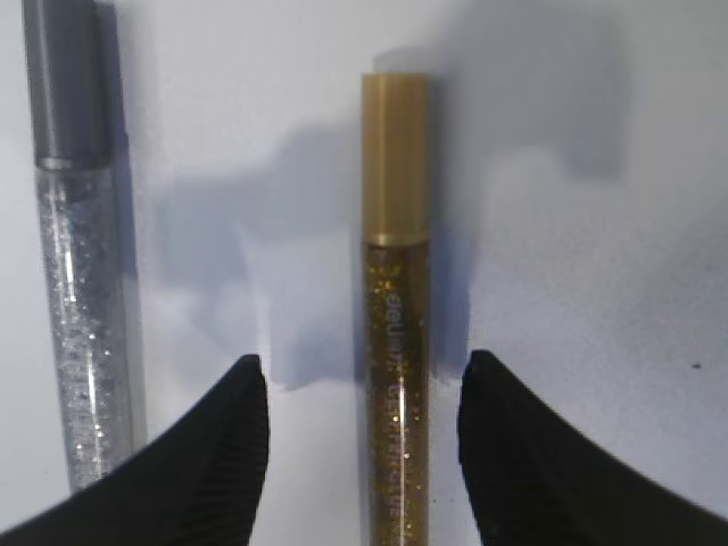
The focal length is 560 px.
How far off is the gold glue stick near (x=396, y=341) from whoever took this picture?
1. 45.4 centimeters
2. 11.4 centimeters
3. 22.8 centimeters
2
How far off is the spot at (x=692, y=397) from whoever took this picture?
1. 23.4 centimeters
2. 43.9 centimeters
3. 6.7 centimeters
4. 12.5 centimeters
4
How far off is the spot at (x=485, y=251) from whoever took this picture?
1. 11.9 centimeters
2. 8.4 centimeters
1
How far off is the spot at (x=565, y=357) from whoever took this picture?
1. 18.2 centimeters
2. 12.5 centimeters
2
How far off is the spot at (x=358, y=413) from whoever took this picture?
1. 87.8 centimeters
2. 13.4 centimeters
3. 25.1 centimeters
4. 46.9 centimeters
2
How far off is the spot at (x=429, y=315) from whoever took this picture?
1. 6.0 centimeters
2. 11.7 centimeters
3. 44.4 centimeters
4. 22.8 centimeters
2
